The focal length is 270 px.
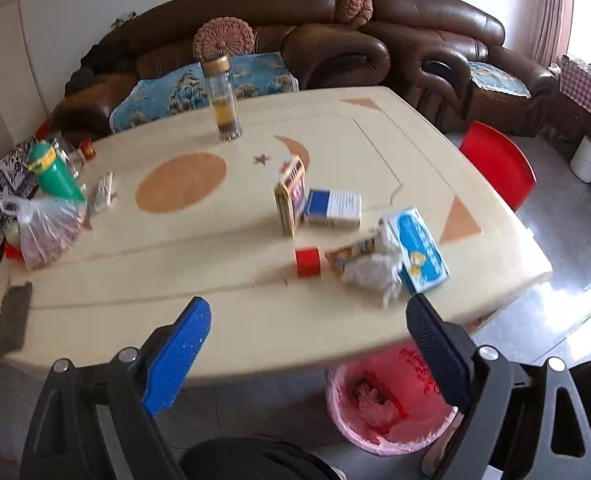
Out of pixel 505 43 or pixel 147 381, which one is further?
pixel 505 43

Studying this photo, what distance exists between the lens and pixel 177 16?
1.139 m

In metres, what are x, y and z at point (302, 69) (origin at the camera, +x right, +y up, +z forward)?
(0.024, 0.777, 1.068)

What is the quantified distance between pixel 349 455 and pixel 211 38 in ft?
6.340

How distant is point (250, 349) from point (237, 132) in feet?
1.633

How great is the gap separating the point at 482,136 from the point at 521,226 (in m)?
0.366

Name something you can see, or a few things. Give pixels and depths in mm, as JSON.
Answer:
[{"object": "gold lid", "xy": [215, 66], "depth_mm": 462}, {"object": "brown leather sofa", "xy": [399, 36], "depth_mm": 1089}, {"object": "red plastic chair", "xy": [498, 164], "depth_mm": 565}, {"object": "crumpled white wrapper", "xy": [375, 270], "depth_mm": 317}, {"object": "small red cap", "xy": [308, 262], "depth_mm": 340}, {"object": "light blue box", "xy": [419, 250], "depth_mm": 331}]

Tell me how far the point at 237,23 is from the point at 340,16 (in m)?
0.684

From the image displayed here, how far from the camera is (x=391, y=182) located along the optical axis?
472 mm

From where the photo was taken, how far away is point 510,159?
52.7 centimetres

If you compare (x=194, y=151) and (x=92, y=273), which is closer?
(x=92, y=273)

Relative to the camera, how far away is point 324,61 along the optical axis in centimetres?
103.6

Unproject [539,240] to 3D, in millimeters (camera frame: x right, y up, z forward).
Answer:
(1125, -19, 877)

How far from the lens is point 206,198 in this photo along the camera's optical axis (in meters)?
0.477

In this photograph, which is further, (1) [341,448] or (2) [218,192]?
(1) [341,448]

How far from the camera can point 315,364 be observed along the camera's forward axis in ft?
0.965

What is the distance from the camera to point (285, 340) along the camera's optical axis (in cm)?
30.8

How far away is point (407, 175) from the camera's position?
0.482 metres
